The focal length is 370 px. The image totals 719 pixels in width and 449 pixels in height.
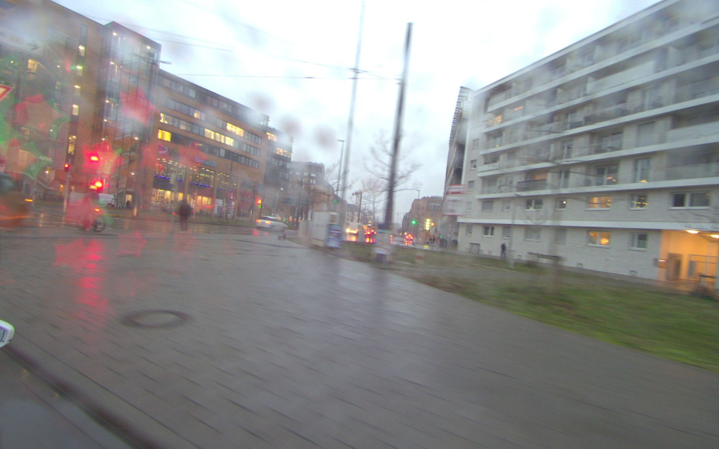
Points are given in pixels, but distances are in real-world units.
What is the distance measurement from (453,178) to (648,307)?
158ft

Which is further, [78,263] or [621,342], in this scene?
[78,263]

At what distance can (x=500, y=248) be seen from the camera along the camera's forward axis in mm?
44437

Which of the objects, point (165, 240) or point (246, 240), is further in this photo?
point (246, 240)

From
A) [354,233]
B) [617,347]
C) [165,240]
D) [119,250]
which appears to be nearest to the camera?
[617,347]

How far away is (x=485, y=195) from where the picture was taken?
1815 inches

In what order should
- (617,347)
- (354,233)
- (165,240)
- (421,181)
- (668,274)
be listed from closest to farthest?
(617,347) < (165,240) < (421,181) < (668,274) < (354,233)

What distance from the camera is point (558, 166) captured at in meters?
9.56

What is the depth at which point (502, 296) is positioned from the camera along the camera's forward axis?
30.7ft

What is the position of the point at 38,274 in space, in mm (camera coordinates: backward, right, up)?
(-6271, -5472, -650)

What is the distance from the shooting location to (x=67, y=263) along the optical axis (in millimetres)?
7363

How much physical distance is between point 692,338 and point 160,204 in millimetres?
82057

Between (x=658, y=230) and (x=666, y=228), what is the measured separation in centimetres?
105

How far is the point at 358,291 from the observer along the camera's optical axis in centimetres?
760

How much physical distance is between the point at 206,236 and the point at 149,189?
205 feet

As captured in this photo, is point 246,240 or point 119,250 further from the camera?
point 246,240

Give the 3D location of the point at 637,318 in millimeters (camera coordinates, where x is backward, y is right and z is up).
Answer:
(-8810, 6584, -1930)

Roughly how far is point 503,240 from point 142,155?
124ft

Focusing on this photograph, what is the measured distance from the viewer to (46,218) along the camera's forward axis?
35.0ft

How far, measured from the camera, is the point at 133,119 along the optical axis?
38.4 feet

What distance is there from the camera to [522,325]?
622cm

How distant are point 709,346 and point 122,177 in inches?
2084

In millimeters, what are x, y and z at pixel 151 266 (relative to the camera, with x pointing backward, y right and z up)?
(-7981, -4516, -670)
